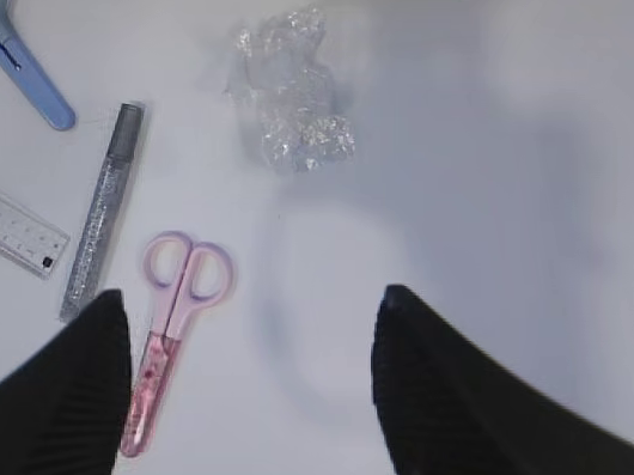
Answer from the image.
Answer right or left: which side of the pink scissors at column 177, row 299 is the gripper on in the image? Right.
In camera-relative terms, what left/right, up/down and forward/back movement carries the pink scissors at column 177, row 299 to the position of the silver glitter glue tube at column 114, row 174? 0.038 meters to the left, then 0.070 meters up, then 0.011 meters forward.
